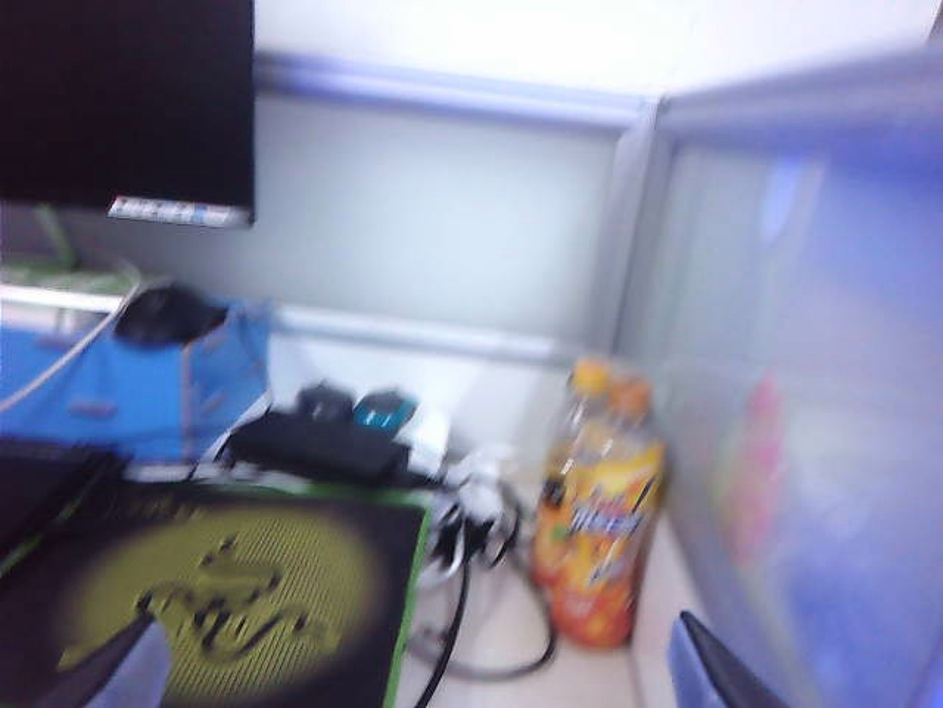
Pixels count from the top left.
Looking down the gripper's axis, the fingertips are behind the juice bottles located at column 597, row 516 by 301 mm.
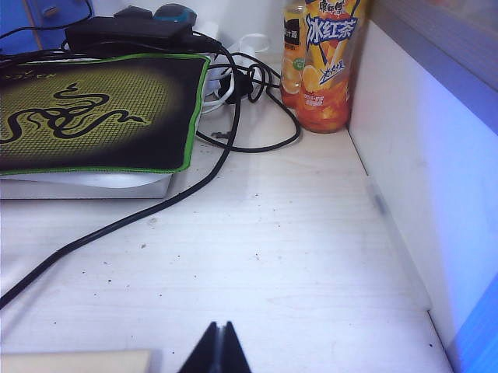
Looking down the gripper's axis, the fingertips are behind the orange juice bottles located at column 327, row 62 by 341 mm.
